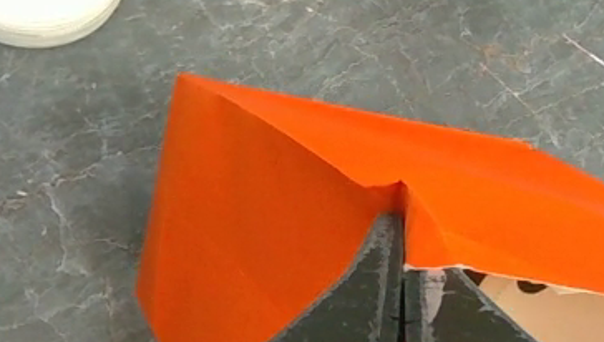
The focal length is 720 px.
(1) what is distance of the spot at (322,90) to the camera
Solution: about 45.2 centimeters
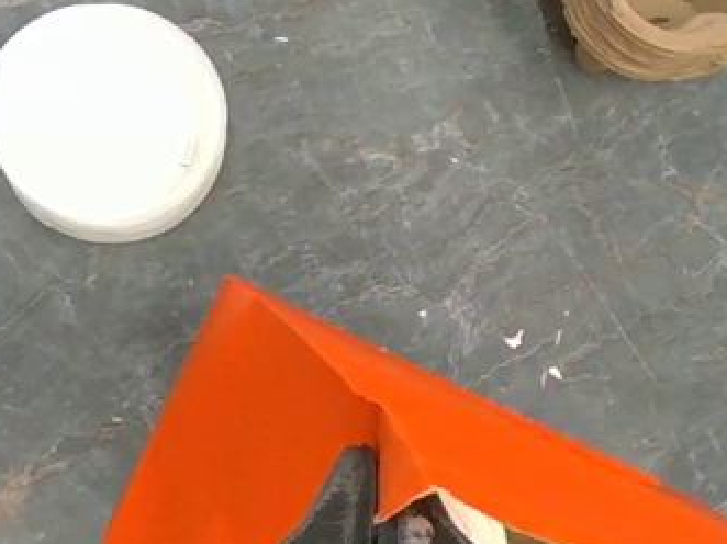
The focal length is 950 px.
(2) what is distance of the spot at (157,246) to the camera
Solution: about 41.8 centimeters
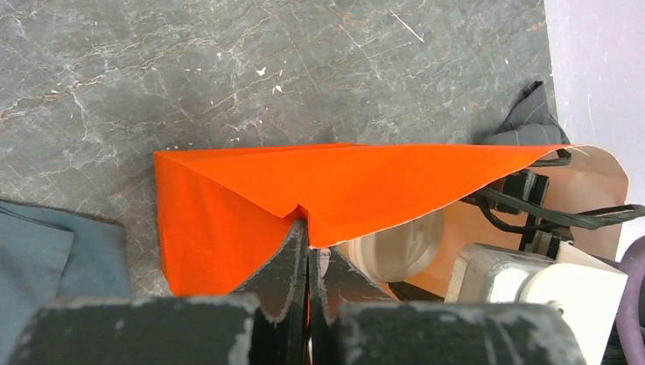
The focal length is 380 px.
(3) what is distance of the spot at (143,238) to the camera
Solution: about 33.2 centimeters
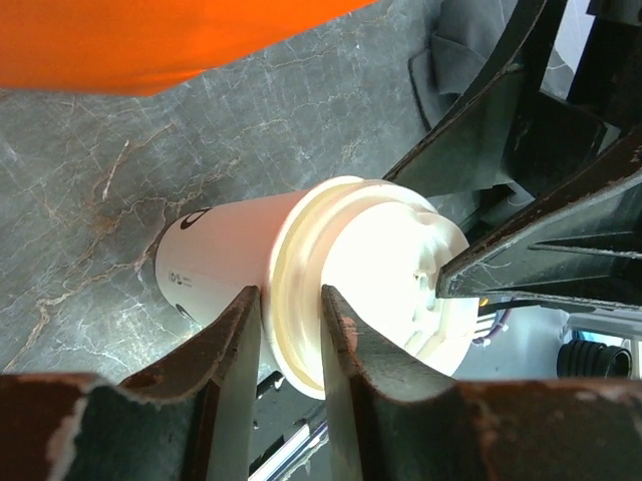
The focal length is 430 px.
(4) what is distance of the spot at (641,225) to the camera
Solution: about 16.7 centimeters
